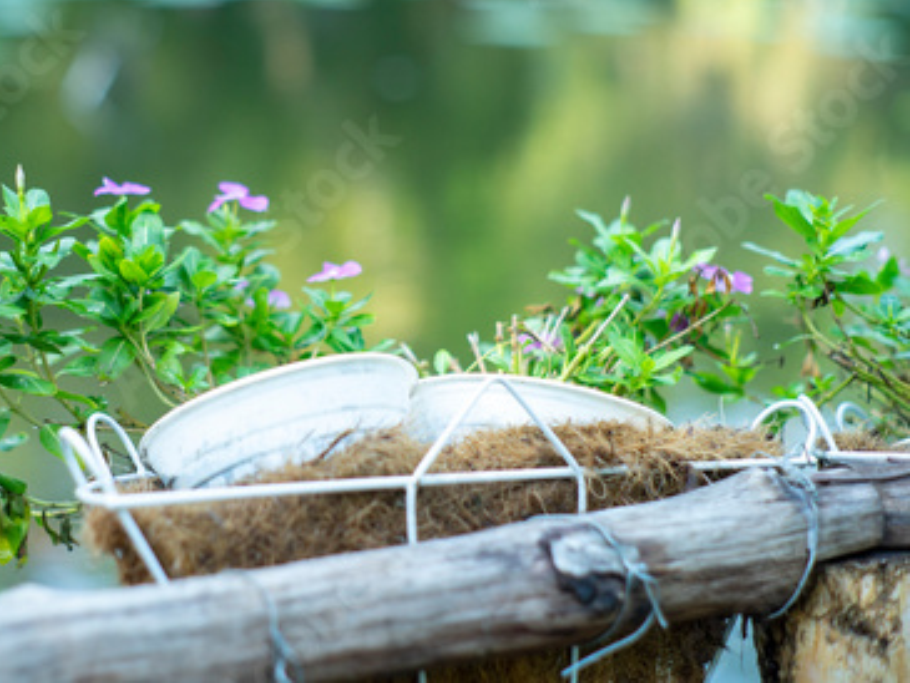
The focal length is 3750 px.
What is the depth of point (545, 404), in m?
1.913
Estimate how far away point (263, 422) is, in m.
1.864
